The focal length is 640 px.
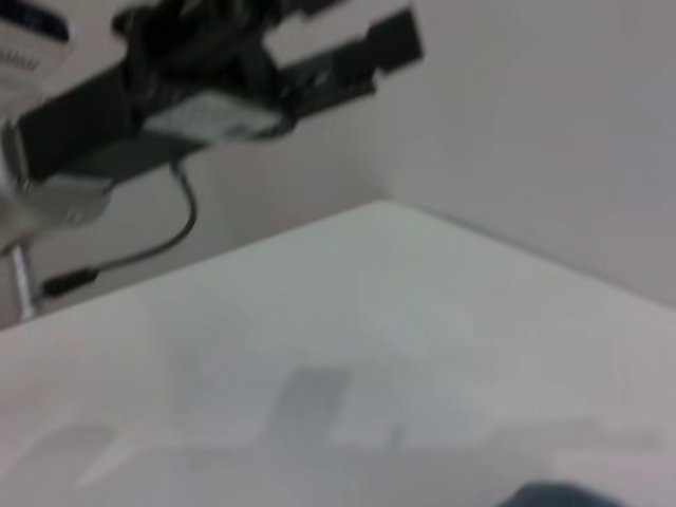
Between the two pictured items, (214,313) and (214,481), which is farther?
(214,313)

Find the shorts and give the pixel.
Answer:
[555, 496]

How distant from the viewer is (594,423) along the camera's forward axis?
1.172 ft

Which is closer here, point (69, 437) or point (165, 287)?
point (69, 437)

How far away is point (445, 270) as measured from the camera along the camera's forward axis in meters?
0.57

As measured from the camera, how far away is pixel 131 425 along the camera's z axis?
447 millimetres

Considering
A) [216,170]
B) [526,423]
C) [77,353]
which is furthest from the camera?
[216,170]

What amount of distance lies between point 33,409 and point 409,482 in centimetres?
31.0

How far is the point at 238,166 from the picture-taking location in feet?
2.86

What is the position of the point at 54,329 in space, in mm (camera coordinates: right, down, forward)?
(-281, 72, 625)

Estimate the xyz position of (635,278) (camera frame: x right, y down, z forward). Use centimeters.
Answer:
(21.0, 1.7, 46.7)

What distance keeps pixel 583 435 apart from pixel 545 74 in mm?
256

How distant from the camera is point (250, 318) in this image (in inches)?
22.05

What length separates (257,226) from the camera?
901mm

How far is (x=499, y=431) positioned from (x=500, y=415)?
0.01 meters

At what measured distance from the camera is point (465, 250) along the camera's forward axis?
1.972ft

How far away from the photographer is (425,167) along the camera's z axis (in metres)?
0.66

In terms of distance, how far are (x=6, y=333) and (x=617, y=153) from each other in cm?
57.6
